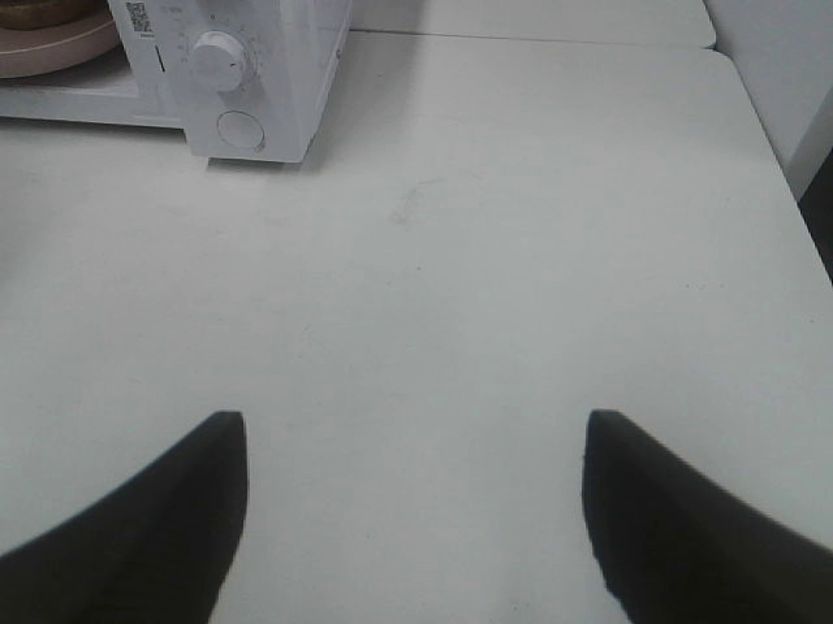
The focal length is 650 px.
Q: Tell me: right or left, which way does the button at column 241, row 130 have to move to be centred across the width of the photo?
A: right
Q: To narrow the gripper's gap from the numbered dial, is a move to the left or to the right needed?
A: left
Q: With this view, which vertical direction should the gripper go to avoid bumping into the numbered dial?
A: down
